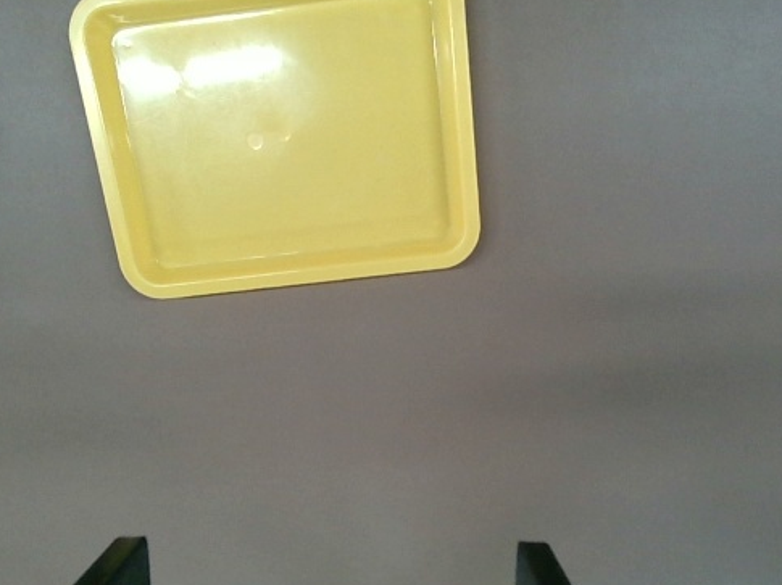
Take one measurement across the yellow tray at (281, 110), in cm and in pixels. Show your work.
Physical size ≈ 33.4 cm
Edge pixels: (95, 149), (469, 104)
Size in pixels = sqrt((469 - 95)^2 + (149 - 104)^2) = 377 px
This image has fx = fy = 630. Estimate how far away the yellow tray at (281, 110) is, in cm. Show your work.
Depth = focal length * physical size / size in pixels = 630 * 33.4 / 377 = 55.8 cm
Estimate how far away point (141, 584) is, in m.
0.14
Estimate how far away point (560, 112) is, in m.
0.56
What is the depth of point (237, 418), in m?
0.64
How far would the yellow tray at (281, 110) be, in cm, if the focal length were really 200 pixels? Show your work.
Depth = focal length * physical size / size in pixels = 200 * 33.4 / 377 = 17.7 cm
